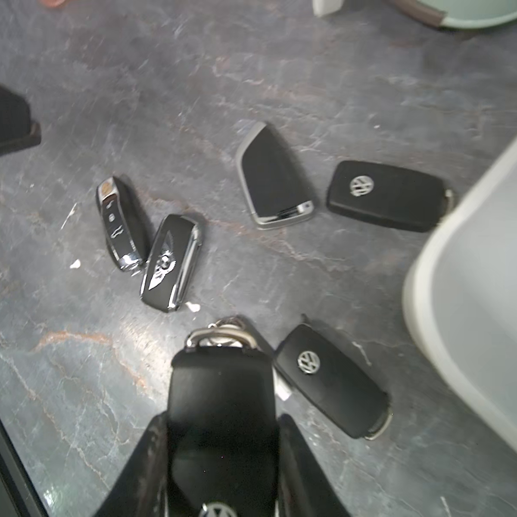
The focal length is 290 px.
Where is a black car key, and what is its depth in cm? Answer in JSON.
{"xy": [383, 194], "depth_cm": 17.6}
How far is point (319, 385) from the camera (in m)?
0.169
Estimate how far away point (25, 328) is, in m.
0.260
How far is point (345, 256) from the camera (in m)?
0.193
